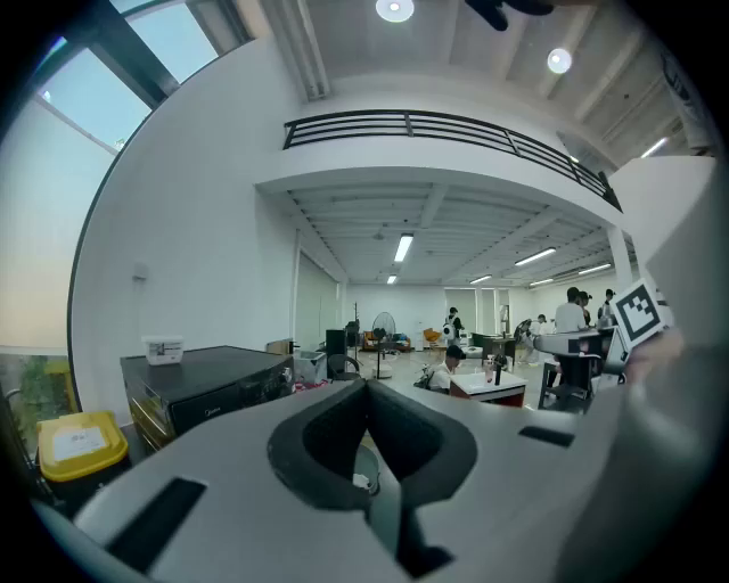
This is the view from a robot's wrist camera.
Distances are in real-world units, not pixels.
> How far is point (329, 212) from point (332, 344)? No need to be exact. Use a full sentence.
The vector from point (329, 212) to point (332, 344) has a length of 2.6 m.
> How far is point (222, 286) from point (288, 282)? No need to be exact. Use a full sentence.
The vector from point (222, 286) to point (288, 282) has a length of 1.3 m.
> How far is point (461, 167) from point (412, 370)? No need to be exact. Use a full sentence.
The vector from point (461, 167) to point (412, 370) has a length of 4.0 m.
